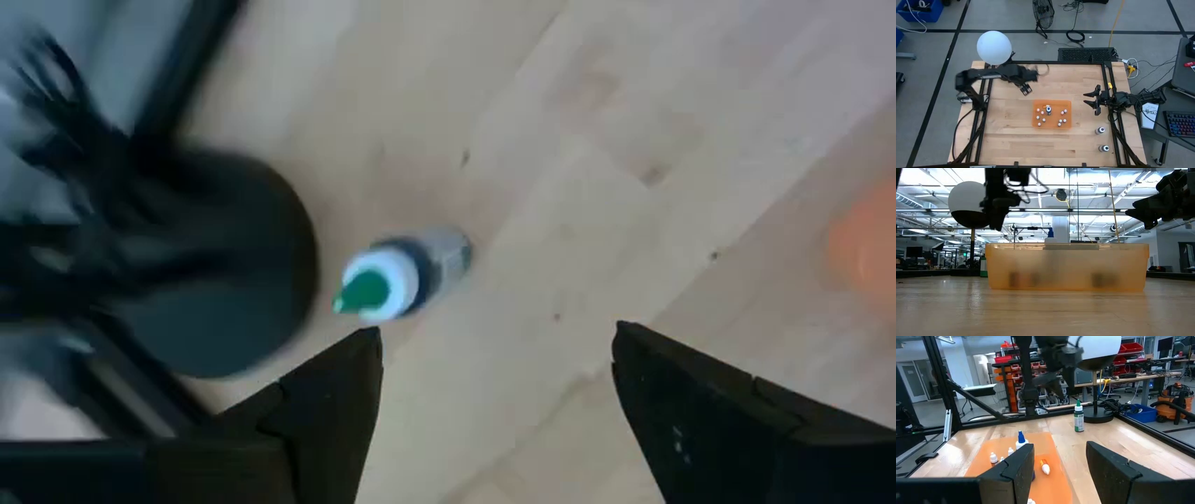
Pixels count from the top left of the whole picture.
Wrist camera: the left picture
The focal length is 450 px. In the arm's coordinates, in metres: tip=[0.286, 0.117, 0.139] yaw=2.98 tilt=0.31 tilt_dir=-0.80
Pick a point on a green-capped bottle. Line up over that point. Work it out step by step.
Green-capped bottle: at (399, 275)
Where the gripper would land: (538, 249)
Offset right in the picture ~ -0.045 m
Offset up in the picture ~ 0.003 m
Picture right, in the arm's axes = (cos(yaw), sin(yaw)) = (cos(2.98), sin(2.98)) = (-0.987, 0.161)
Picture up, in the arm's axes = (-sin(yaw), cos(yaw)) = (-0.161, -0.987)
Move = offset right * picture right + offset up * picture up = -0.045 * (-0.987, 0.161) + 0.003 * (-0.161, -0.987) = (0.044, -0.010) m
New position = tip + move = (0.286, 0.117) + (0.044, -0.010) = (0.330, 0.107) m
Length of the move = sqrt(0.044**2 + (-0.010)**2) = 0.045 m
Already lined up (within 0.02 m)? 0.045 >= 0.02, so no
